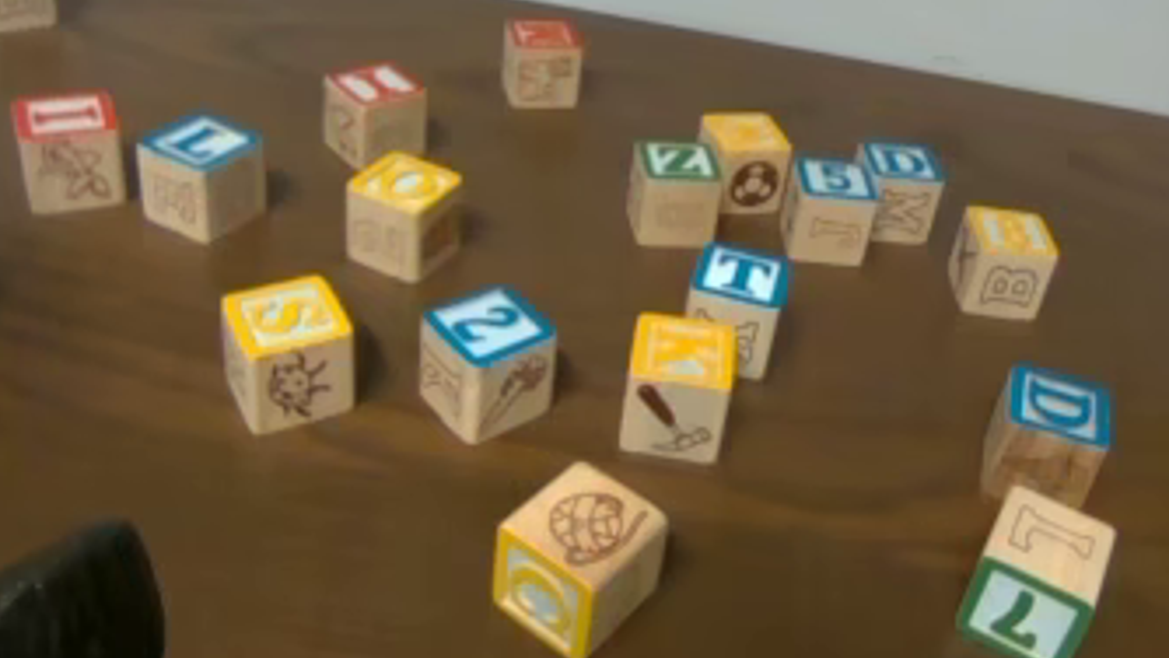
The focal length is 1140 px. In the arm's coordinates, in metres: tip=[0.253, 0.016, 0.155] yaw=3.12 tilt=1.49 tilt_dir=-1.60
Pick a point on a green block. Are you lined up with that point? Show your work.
Green block: at (1023, 617)
Spot straight below the gripper: below the image
Gap right in the image ≈ 0.099 m
Gap up in the image ≈ 0.140 m
Image right, in the arm's axes = (cos(yaw), sin(yaw)) = (cos(3.12), sin(3.12)) = (-1.000, 0.022)
Image up, in the arm's axes = (-sin(yaw), cos(yaw)) = (-0.022, -1.000)
Move = gap right × image right + gap up × image up = 0.099 × (-1.000, 0.022) + 0.140 × (-0.022, -1.000) = (-0.102, -0.138) m
New position = tip + move = (0.253, 0.016) + (-0.102, -0.138) = (0.151, -0.122) m
Distance to move = √((-0.102)² + (-0.138)²) = 0.172 m
Lined up (within 0.02 m)? 0.172 ≥ 0.02, so no
